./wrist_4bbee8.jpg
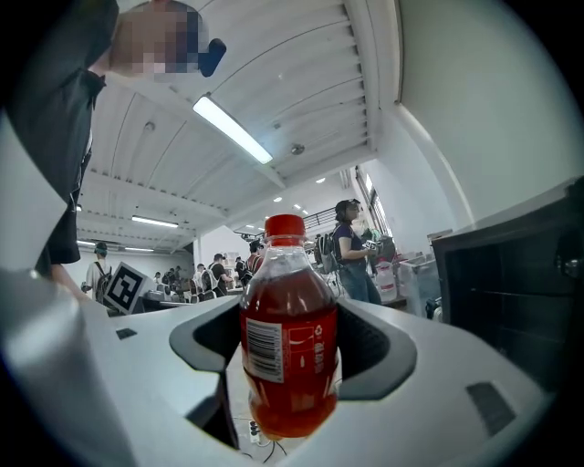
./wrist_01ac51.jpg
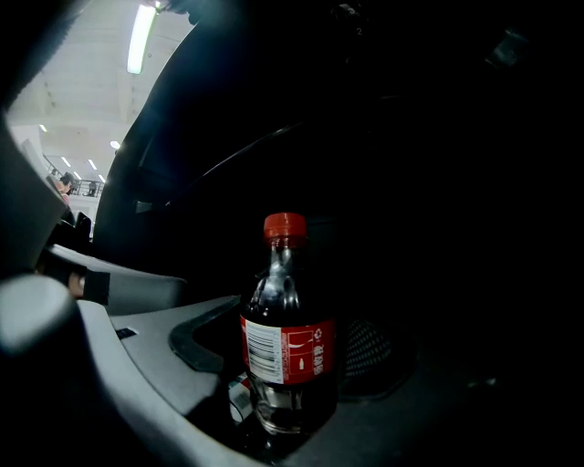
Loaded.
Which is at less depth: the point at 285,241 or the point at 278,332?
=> the point at 278,332
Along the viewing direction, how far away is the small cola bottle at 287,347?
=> 0.2 feet
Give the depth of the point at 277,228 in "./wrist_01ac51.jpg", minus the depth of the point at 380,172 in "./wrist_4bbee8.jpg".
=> -7.5 feet
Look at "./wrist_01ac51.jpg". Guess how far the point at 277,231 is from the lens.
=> 0.3 feet
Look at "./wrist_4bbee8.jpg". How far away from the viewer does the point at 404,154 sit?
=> 4.3 feet
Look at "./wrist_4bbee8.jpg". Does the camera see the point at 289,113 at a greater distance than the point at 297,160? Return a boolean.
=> false
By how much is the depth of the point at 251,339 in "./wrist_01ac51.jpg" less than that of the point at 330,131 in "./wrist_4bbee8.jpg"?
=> 5.9 feet
